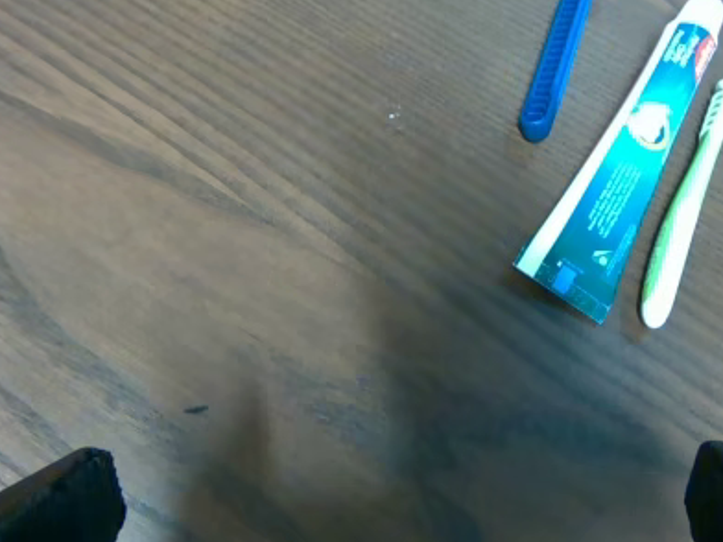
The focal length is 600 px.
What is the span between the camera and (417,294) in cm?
18.7

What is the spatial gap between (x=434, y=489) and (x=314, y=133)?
121 millimetres

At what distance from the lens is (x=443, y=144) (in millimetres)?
210

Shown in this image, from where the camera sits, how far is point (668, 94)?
203 millimetres

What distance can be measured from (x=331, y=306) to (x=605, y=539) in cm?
10.1

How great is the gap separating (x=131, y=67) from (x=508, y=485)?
7.28 inches

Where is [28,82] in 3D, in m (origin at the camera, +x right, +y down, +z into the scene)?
(-0.112, -0.064, 0.206)

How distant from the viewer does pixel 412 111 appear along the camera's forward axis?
215 millimetres

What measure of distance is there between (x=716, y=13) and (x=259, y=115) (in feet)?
0.594

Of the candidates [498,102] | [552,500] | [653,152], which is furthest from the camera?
[498,102]

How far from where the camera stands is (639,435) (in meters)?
0.174

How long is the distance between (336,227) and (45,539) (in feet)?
0.423

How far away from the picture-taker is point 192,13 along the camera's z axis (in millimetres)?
225

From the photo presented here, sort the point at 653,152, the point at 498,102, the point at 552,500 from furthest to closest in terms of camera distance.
the point at 498,102 → the point at 653,152 → the point at 552,500

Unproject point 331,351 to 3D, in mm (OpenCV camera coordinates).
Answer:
(-9, 23, 177)

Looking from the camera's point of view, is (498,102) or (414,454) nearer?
(414,454)

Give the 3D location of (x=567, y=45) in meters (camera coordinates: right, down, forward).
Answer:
(0.081, -0.088, 0.229)

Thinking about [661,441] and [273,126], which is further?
[273,126]

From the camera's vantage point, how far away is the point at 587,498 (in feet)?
0.544

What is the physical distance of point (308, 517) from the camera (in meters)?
0.159

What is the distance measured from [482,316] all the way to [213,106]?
0.116m

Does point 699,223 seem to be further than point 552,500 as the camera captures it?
Yes

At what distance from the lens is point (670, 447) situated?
0.569ft
